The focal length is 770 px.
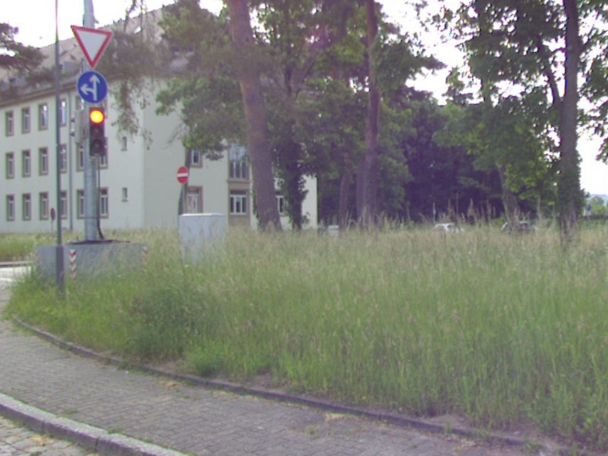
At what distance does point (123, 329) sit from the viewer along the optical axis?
891 centimetres

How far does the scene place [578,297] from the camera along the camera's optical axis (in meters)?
5.38

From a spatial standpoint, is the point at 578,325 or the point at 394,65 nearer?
the point at 578,325

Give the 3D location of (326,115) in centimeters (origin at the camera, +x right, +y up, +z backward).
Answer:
(99, 446, -3161)

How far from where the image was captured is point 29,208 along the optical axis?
65.4 meters

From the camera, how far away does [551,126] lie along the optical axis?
22484 millimetres

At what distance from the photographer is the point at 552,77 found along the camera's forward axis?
20.9 meters

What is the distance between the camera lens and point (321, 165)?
96.6 feet

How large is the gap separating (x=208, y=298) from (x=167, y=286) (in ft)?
2.11

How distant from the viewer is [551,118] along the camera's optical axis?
19785mm

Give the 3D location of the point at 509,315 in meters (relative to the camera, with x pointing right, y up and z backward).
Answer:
(1.59, -0.65, -5.87)

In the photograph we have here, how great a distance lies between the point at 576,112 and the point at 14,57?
925 inches

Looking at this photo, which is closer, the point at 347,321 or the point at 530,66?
the point at 347,321

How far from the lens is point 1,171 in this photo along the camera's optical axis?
69106 millimetres

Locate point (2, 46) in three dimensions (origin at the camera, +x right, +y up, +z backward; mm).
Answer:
(-12369, 7319, -33064)

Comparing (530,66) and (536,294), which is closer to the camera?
(536,294)

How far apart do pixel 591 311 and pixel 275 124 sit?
21.9 metres

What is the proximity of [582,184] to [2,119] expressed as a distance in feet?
193

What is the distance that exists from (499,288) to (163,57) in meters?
16.9

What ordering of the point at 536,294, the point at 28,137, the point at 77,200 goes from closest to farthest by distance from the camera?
the point at 536,294 → the point at 77,200 → the point at 28,137

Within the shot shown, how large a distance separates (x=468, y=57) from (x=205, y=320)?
55.1ft

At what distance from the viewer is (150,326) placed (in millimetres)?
8783

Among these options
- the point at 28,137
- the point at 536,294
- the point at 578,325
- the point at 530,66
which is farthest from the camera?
the point at 28,137
